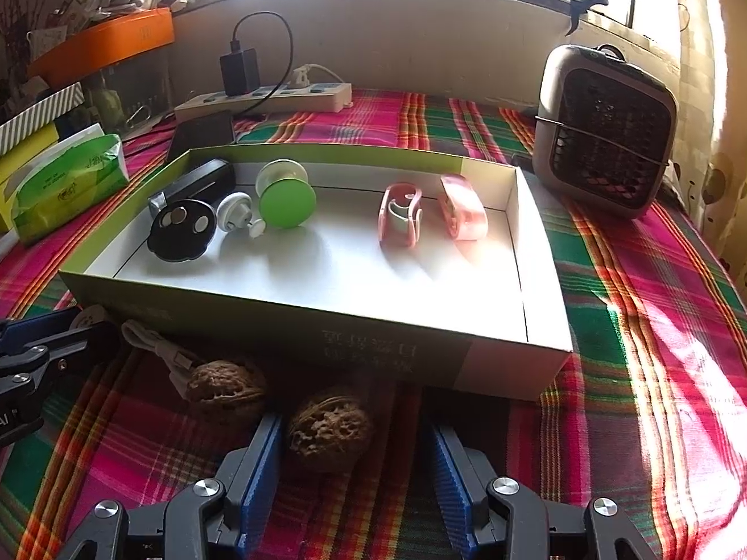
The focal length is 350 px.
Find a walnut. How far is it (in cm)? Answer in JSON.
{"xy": [330, 431], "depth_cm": 10.4}
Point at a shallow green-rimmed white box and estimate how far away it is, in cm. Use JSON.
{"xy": [444, 313], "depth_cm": 16.0}
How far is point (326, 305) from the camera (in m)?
0.165
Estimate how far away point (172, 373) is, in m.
0.137
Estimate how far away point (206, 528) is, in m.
0.066
